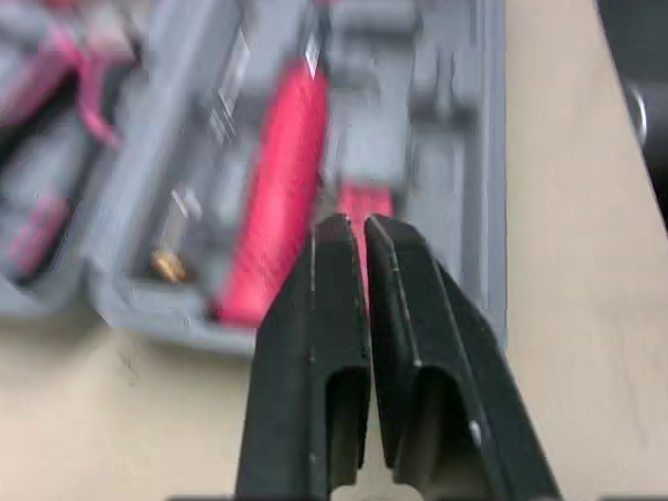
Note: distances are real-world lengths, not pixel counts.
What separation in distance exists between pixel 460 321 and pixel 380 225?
0.031 m

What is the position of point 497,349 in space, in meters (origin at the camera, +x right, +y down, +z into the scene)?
(0.024, 0.014, 0.065)

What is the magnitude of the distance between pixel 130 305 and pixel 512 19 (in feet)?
0.625

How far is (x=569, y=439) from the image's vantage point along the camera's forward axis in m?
0.122

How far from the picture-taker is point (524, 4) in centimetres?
19.9

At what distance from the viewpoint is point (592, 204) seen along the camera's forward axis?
15.4cm

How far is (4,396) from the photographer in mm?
141

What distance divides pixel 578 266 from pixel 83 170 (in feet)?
0.570

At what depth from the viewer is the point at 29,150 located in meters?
0.166

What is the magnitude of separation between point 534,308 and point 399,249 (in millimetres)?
82

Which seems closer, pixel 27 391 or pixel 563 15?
pixel 27 391

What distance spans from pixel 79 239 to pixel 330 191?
0.269 feet

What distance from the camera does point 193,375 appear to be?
5.45 inches

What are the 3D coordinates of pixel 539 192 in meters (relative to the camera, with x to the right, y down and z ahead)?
(0.071, -0.020, 0.157)

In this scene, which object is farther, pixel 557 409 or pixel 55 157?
pixel 55 157

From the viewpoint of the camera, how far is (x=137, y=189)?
14.5 centimetres

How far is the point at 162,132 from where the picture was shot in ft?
0.516

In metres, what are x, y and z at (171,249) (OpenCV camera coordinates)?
(-0.052, 0.000, 0.145)

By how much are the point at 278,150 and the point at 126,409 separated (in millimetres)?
93

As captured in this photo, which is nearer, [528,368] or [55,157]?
[528,368]

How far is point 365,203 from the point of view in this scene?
5.57 inches
